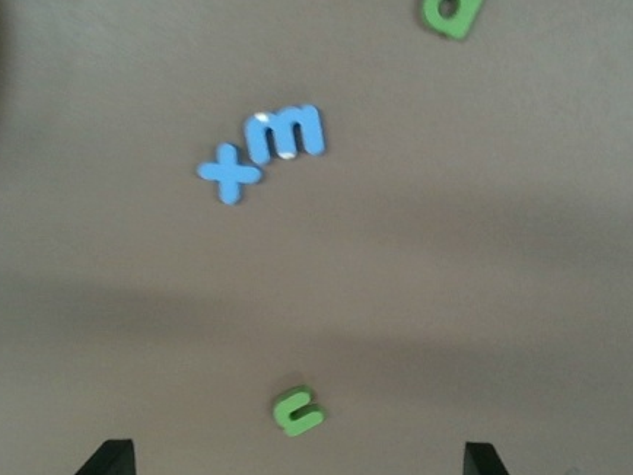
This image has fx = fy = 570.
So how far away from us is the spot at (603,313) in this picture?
Approximately 0.311m
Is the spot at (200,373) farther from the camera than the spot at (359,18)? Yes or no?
Yes
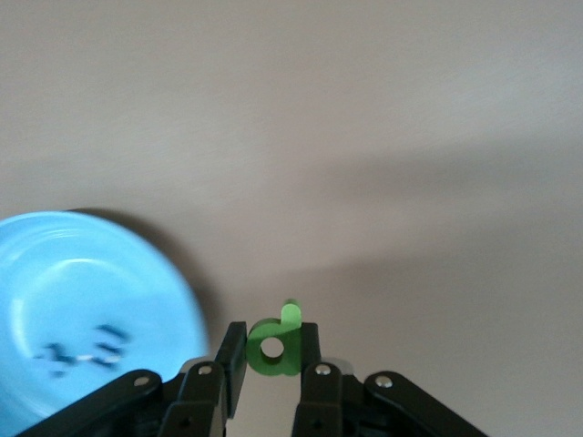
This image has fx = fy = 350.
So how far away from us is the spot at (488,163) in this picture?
Approximately 0.252m
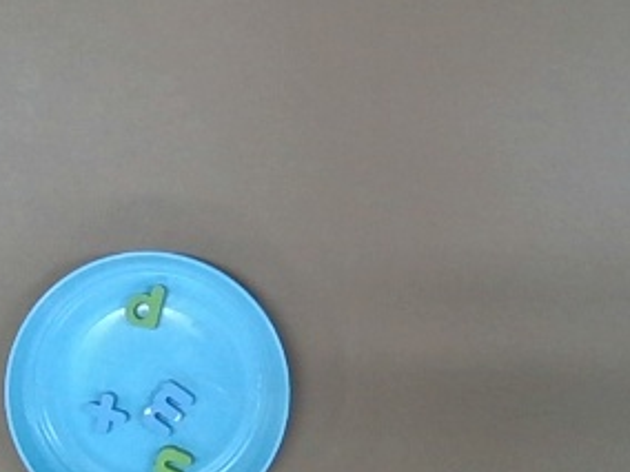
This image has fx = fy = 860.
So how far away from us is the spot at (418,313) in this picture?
Approximately 0.640m
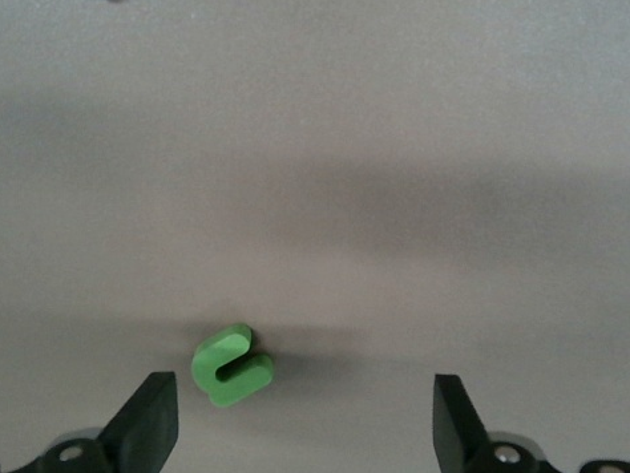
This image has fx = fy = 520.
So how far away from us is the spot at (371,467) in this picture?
Approximately 0.205m
